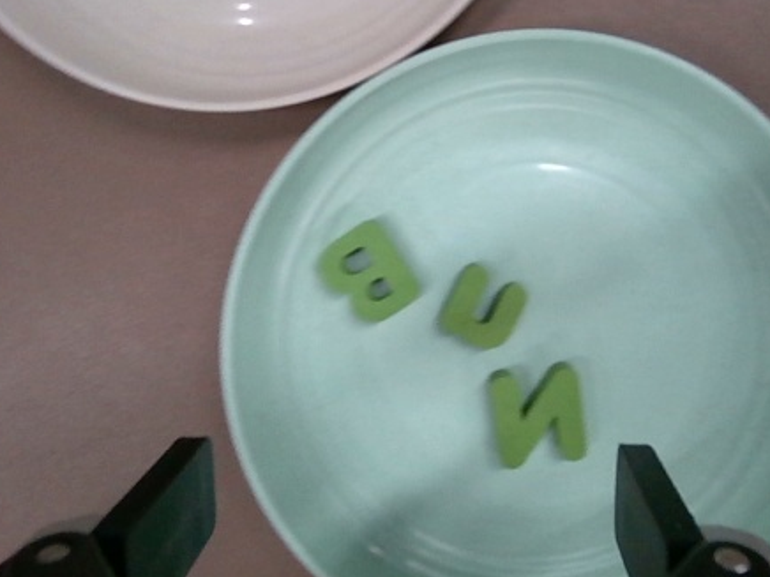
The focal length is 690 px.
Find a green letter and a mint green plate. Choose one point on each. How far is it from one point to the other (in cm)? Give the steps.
Green letter: at (553, 404), depth ≈ 22.6 cm
Mint green plate: at (581, 164), depth ≈ 22.8 cm
Gap across the image ≈ 8.0 cm
Depth gap = 22.8 - 22.6 = 0.2 cm
Straight-line distance = √(gap across the image² + depth gap²) = √(8.0² + 0.2²) = 8.0 cm
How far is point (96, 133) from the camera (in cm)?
23.2
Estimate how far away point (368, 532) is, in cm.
22.3
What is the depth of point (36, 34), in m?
0.21
